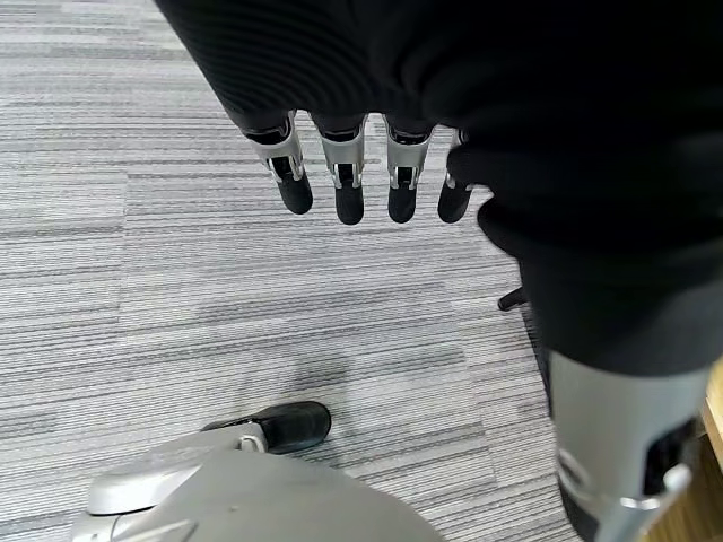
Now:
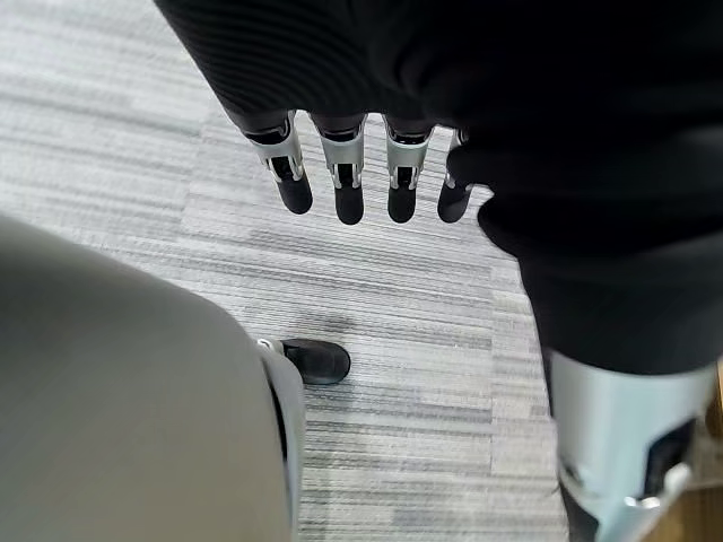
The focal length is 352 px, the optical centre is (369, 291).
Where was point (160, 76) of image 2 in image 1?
[68, 179]
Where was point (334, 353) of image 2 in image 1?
[312, 412]
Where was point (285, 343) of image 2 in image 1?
[257, 417]
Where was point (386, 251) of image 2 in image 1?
[340, 292]
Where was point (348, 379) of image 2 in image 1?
[333, 434]
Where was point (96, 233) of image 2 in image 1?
[30, 355]
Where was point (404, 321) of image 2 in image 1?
[374, 357]
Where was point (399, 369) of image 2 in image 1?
[381, 408]
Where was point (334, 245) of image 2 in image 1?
[287, 300]
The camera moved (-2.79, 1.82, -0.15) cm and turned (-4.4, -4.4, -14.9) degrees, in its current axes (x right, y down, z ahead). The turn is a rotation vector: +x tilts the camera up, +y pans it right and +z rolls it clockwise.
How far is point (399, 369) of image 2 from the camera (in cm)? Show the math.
In image 1: (381, 408)
Lens distortion: small
Corrected for the turn = (381, 408) rotated by (4.4, 4.4, 14.9) degrees = (381, 382)
Parallax in x = 381 - 399 = -18 px
Pixels from centre = 381 - 369 = 12 px
Depth = (focal length * move right - pixels from centre * move ahead) / parallax = (352 * (-2.79) - 12 * (-0.15)) / (-18) = (-982.08 - (-1.8)) / (-18) = -980.28 / (-18) = 54.5 cm
